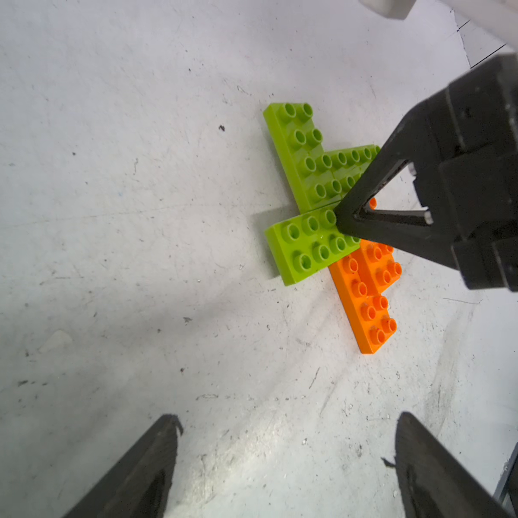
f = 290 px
am i left of the pinwheel at (369, 295)
Yes.

Checking: how far is the pinwheel at (369, 295) from my camera right now? Reply in plain English.
It's about 7.7 inches away.

